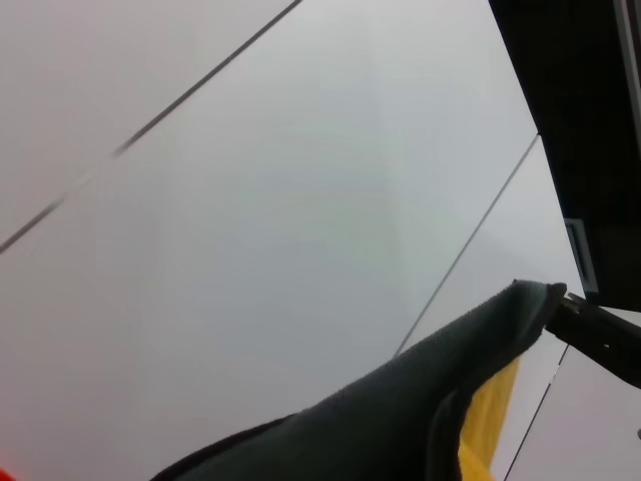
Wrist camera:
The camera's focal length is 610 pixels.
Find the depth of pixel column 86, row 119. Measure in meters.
0.449 m.

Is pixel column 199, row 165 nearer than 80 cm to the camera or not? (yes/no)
Yes.

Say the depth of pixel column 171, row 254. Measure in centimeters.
49.8 cm.

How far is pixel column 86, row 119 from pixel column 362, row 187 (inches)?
11.7 in.

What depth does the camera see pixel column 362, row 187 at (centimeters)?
64.9 cm.

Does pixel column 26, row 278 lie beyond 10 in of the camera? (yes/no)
Yes.

